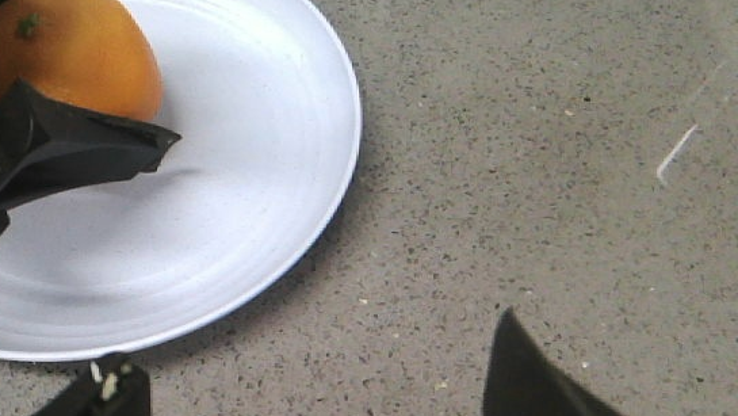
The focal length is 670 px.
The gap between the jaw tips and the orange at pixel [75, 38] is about 182 millimetres.
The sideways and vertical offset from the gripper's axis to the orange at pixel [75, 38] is 87 millimetres to the left and 44 millimetres up.
